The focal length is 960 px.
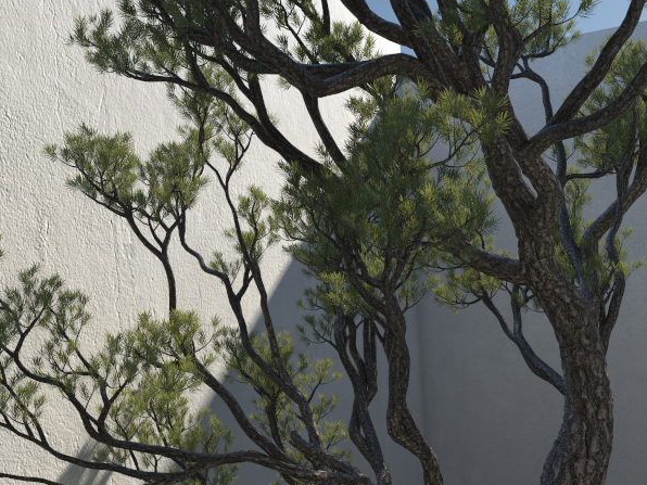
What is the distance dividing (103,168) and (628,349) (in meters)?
3.76

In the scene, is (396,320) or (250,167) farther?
(250,167)

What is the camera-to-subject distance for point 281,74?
2.19 metres

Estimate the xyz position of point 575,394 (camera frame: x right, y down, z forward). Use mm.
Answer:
(691, 416, 2617)

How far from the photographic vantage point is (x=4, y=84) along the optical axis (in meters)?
3.21

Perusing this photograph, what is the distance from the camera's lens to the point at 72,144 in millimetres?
2502

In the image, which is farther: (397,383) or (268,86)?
(268,86)

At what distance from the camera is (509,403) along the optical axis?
5.69 meters

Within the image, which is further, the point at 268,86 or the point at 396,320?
the point at 268,86

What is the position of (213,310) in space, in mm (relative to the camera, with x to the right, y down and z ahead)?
(-473, 294, 4103)

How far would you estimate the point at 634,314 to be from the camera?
537 cm

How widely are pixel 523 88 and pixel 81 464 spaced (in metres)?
3.97

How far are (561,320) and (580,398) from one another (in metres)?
0.22

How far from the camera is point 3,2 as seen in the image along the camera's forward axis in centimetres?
325

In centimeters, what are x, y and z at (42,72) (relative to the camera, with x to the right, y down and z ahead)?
(-98, -59, 337)

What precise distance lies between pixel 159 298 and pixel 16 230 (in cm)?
76

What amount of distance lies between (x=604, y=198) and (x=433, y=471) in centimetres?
321

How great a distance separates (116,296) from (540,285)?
1.64 meters

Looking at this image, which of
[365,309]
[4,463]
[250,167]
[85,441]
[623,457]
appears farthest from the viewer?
[623,457]

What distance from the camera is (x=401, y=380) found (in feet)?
8.06

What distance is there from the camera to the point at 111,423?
3.47 metres

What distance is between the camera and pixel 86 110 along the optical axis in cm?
355

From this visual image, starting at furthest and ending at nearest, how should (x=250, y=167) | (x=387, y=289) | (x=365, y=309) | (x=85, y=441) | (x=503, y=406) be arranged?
(x=503, y=406) > (x=250, y=167) > (x=85, y=441) > (x=365, y=309) > (x=387, y=289)
